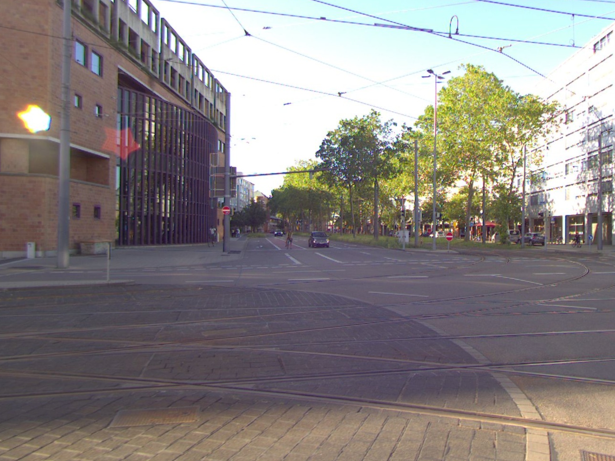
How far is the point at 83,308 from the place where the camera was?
8920mm

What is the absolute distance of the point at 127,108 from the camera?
121 ft

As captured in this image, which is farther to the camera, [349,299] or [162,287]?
[162,287]

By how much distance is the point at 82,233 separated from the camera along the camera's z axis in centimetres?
3128

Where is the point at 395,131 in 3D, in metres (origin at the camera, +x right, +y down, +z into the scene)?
(9.30, -10.04, 48.38)

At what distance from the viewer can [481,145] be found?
47315 mm

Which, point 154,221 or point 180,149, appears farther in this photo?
point 180,149

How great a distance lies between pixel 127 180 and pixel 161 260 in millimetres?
15342

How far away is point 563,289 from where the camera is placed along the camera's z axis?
11.6 m

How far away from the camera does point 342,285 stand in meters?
12.2

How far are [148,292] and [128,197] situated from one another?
90.9 ft

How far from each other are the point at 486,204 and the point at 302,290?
66355 mm

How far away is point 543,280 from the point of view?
13.5m

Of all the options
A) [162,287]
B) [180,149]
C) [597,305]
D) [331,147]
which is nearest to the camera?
[597,305]

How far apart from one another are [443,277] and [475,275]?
139 centimetres

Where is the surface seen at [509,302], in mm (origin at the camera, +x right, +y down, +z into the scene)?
(4289, 1468, 9614)

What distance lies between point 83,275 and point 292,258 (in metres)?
11.6

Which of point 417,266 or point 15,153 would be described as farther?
point 15,153

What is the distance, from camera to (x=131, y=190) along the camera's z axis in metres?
37.5

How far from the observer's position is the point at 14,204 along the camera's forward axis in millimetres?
27286

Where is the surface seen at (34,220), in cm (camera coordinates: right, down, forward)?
(-1511, -58, 2747)

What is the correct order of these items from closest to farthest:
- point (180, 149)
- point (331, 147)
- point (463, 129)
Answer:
1. point (180, 149)
2. point (463, 129)
3. point (331, 147)

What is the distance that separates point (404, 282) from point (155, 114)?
1244 inches
